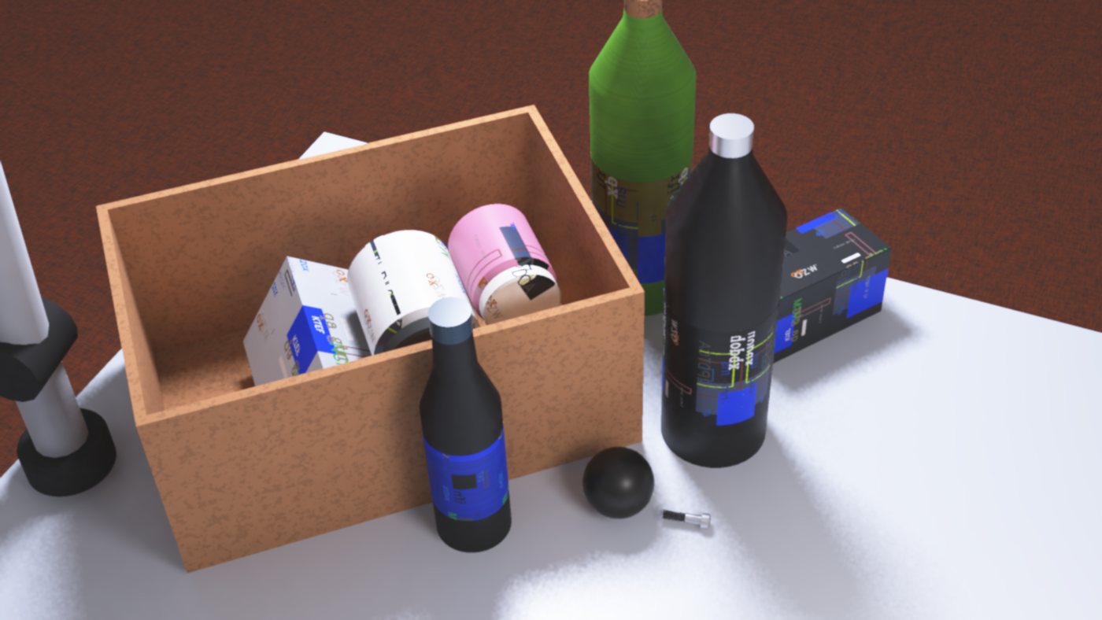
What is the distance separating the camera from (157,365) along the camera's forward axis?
4.190ft

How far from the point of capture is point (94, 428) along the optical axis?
3.874ft

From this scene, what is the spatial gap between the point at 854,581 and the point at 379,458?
37.4 cm

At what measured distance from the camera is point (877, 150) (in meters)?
2.586

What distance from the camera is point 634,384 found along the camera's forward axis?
1145 millimetres

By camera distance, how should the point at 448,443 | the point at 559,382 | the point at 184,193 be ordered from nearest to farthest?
the point at 448,443, the point at 559,382, the point at 184,193

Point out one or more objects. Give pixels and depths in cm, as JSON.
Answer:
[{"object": "box", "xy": [828, 280], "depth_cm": 122.3}, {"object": "jar", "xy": [502, 264], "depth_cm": 110.5}]

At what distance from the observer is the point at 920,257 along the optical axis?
2.372 meters

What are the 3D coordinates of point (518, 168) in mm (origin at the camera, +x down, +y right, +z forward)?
(-127, -29, 1290)

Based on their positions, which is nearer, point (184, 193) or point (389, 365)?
point (389, 365)

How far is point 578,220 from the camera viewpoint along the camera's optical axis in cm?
118.2

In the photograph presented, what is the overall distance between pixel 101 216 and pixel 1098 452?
83.4 centimetres

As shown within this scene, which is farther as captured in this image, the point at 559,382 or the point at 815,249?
the point at 815,249

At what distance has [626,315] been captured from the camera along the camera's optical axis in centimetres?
109.0

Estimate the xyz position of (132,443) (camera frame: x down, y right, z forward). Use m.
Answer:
(0.113, -0.354, 1.214)

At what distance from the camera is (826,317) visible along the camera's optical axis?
125.5cm

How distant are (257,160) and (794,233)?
1573mm

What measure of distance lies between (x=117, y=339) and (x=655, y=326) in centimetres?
127.6
